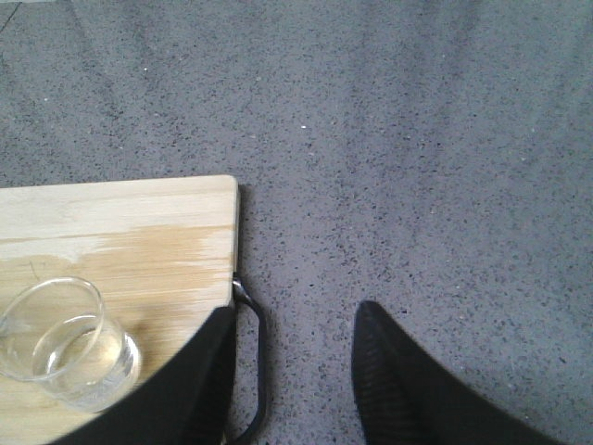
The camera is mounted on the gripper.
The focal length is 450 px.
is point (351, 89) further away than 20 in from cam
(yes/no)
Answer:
no
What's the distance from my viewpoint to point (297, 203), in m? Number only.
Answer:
0.337
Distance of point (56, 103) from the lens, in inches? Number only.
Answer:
16.9
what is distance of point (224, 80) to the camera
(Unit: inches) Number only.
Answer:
17.3
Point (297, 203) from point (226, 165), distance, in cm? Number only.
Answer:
7.2
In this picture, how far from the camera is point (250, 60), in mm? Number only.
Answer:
457
